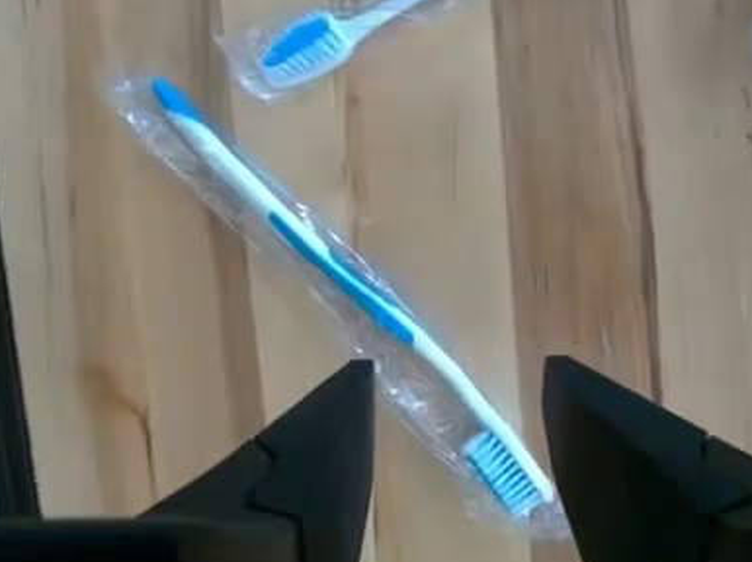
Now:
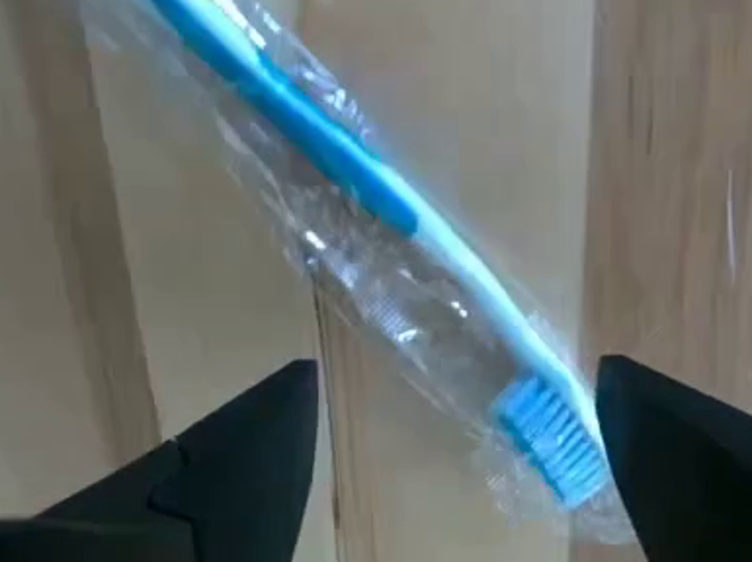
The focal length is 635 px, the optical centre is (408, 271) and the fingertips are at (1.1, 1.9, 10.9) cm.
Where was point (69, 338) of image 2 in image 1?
[222, 409]
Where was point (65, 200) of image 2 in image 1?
[228, 329]
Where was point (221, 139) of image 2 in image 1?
[310, 295]
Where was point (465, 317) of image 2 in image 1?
[447, 396]
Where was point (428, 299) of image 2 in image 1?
[425, 384]
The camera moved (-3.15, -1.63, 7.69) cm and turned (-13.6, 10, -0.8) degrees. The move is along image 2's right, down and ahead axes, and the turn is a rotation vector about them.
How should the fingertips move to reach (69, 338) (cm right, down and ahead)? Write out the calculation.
Match in image 1: (222, 409)
Lens distortion: small
Corrected for the turn = (222, 409) rotated by (13.6, -10, 0.8) degrees = (98, 256)
Shift in y = 256 - 338 = -82 px
Pixels from centre = 256 - 271 = -15 px
Depth = (focal length · move down - pixels from centre · move ahead) / shift = (635 · (-1.63) - (-15) · 7.69) / (-82) = (-1035.05 - (-115.35)) / (-82) = -919.7 / (-82) = 11.2 cm
Right of the camera = (x - centre x) · depth / focal length = (69 - 408) · 11.2 / 635 = -6.0 cm
Down from the camera = (y - centre y) · depth / focal length = (338 - 271) · 11.2 / 635 = 1.2 cm
Offset = (right, down, depth) - fingertips = (-6.0, 1.2, 11.2) - (1.1, 1.9, 10.9) = (-7.1, -0.7, 0.3) cm
If I closed now, would that point be between the fingertips? no
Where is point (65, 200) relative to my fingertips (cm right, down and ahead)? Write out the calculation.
Match in image 1: (228, 329)
Lens distortion: small
Corrected for the turn = (228, 329) rotated by (13.6, -10, 0.8) degrees = (99, 172)
Shift in x = 99 - 65 = 34 px
Pixels from centre = 99 - 408 = -309 px
Depth = (focal length · move right - pixels from centre · move ahead) / shift = (635 · (-3.15) - (-309) · 7.69) / 34 = (-2000.25 - (-2376.21)) / 34 = 375.96 / 34 = 11.1 cm
Right of the camera = (x - centre x) · depth / focal length = (65 - 408) · 11.1 / 635 = -6.0 cm
Down from the camera = (y - centre y) · depth / focal length = (200 - 271) · 11.1 / 635 = -1.2 cm
Offset = (right, down, depth) - fingertips = (-6.0, -1.2, 11.1) - (1.1, 1.9, 10.9) = (-7.1, -3.1, 0.2) cm
If I closed now, would that point be between the fingertips? no
